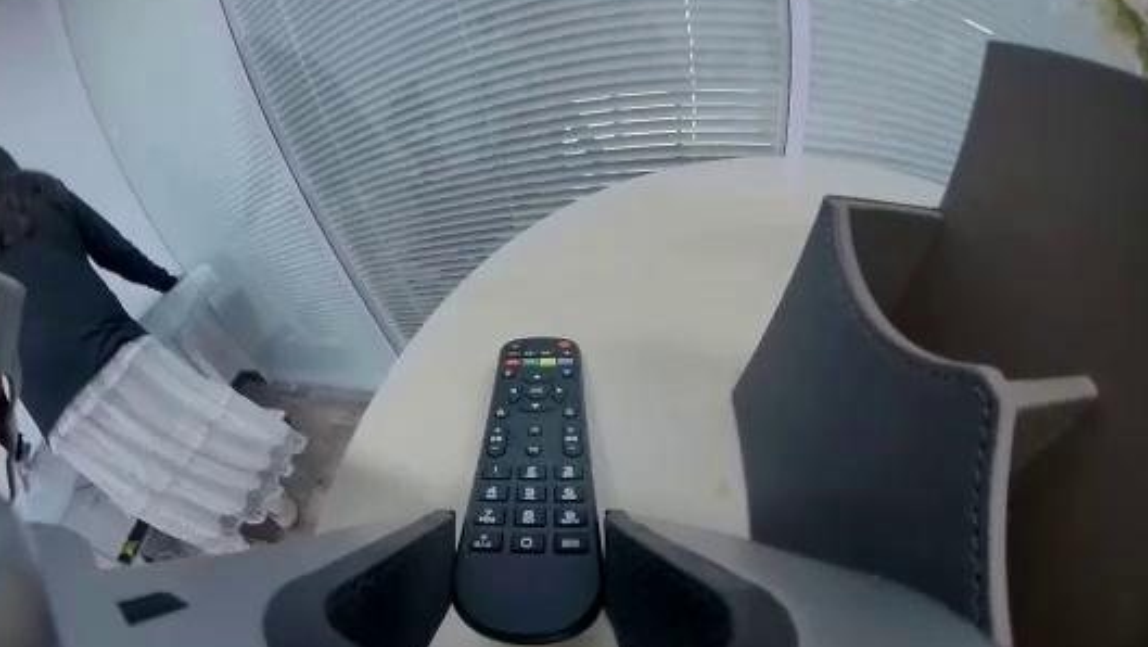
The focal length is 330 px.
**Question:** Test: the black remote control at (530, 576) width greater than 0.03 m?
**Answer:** yes

